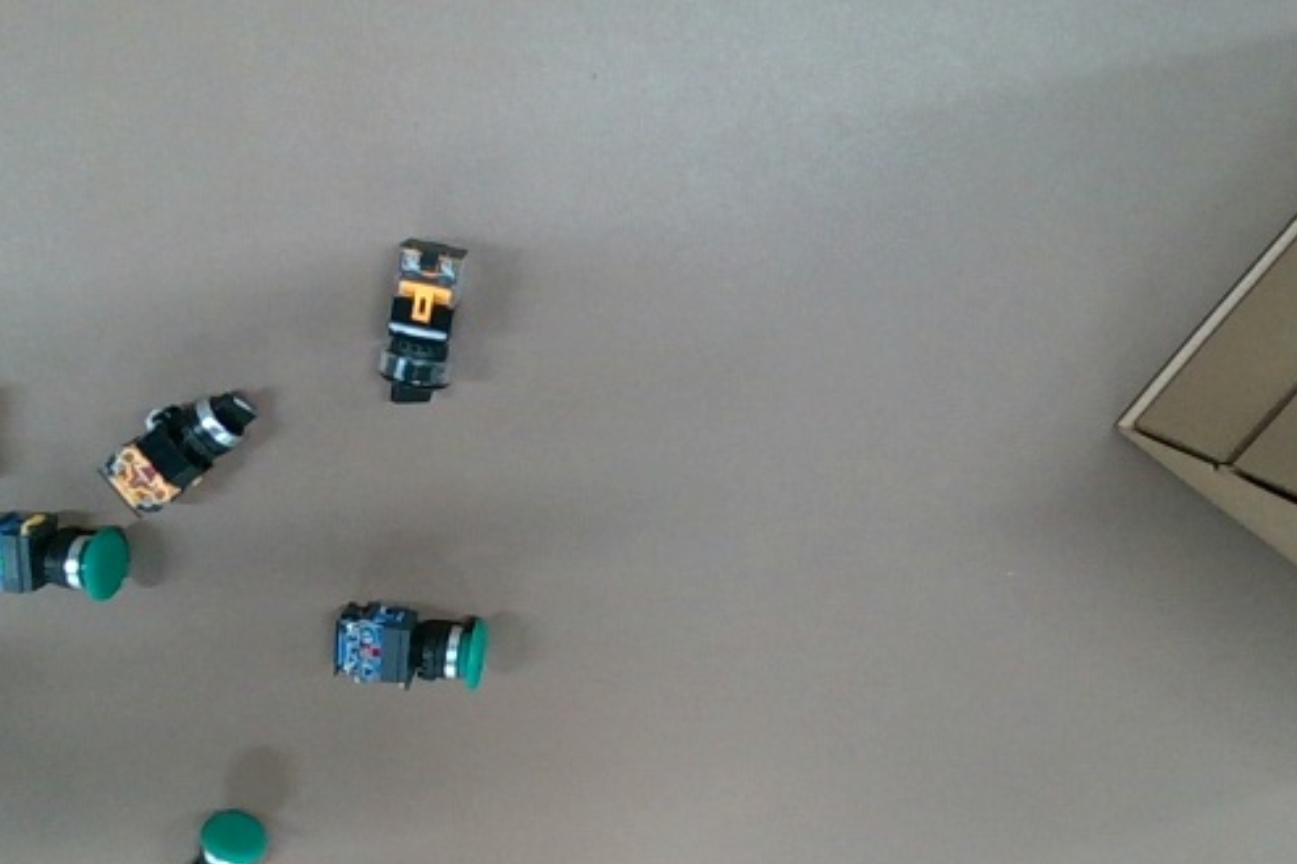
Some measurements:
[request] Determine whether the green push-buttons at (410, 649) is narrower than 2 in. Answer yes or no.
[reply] yes
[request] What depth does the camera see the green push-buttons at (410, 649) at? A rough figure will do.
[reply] 54 cm
